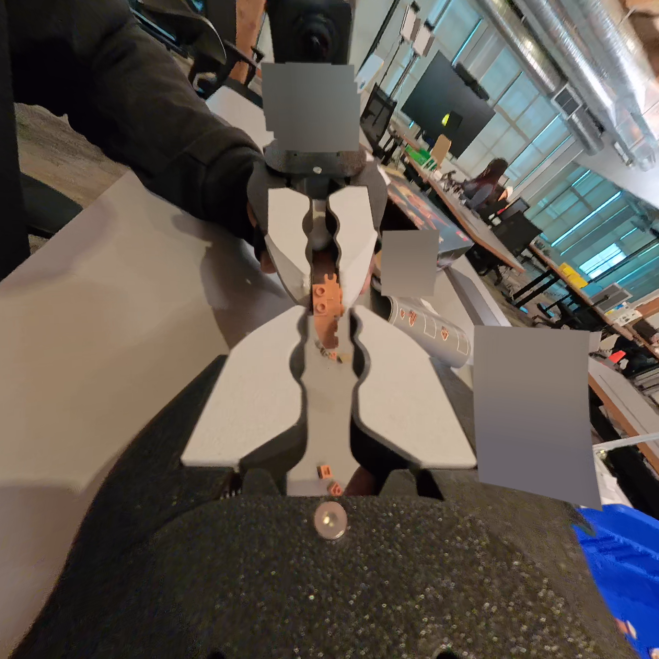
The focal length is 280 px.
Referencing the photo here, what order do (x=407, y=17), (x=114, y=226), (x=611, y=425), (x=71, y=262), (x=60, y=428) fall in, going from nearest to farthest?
(x=60, y=428)
(x=71, y=262)
(x=114, y=226)
(x=611, y=425)
(x=407, y=17)

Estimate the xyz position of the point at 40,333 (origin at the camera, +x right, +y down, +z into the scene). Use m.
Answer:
(-0.162, 0.002, 0.155)

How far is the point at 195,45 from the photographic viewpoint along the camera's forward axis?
1.398 ft

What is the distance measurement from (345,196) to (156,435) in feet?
0.554

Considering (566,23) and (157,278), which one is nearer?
(157,278)

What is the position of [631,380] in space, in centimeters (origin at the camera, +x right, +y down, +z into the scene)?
(516.8, 87.7, 472.8)

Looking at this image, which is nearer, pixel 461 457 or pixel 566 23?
pixel 461 457

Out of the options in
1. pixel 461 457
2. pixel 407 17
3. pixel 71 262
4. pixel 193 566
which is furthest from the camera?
pixel 407 17

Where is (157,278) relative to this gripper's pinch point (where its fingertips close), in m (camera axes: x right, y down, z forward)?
(-0.135, -0.031, 0.074)

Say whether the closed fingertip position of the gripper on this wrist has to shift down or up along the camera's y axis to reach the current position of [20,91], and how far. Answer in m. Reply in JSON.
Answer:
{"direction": "up", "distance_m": 0.201}

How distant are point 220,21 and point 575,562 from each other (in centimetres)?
251.2

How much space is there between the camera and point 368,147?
1.675m

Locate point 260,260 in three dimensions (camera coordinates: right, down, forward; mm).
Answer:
(-54, -54, 215)

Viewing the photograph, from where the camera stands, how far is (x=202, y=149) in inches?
10.32

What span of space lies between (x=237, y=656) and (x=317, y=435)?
17.7 centimetres

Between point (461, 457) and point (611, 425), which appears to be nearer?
point (461, 457)

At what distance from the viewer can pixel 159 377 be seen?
6.87 inches

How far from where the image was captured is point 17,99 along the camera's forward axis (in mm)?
255

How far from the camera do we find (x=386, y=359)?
9.4cm

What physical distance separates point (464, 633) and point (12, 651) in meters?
0.156

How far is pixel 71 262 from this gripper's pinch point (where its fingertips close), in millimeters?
186

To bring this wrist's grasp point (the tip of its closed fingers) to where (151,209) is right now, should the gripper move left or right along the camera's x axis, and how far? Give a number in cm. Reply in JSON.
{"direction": "left", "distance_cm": 16.7}

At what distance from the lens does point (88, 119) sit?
26.5 centimetres

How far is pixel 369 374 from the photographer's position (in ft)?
0.287

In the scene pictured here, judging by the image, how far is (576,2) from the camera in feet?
10.367

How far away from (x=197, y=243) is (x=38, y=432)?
0.619 ft

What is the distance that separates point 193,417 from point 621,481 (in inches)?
87.64
